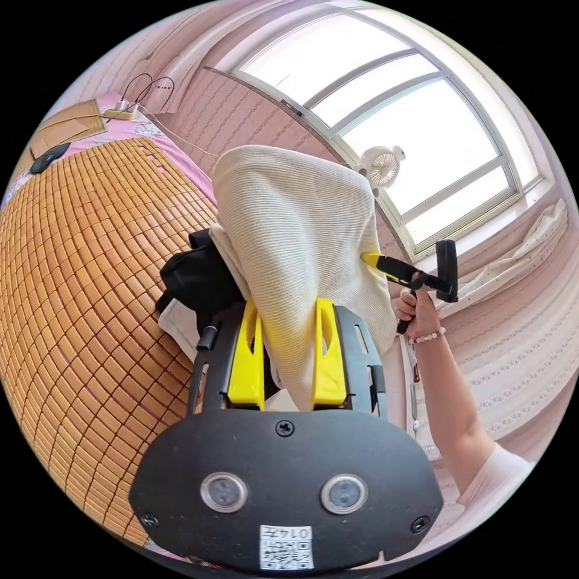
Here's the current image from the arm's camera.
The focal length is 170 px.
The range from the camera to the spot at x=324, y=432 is 4.5 centimeters.
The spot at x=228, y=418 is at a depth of 4.8 centimeters.
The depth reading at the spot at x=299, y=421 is 4.8 centimeters.
